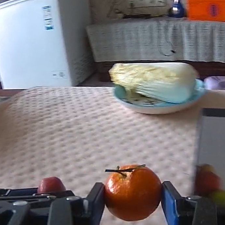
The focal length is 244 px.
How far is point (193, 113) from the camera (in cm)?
48.1
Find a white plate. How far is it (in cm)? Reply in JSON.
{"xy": [154, 107], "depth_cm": 45.3}
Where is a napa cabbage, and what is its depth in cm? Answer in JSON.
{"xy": [154, 81], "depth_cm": 49.3}
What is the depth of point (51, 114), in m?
0.542
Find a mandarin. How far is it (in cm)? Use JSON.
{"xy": [132, 192], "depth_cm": 12.0}
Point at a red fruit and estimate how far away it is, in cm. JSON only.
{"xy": [51, 184], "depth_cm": 23.9}
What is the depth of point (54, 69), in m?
1.916
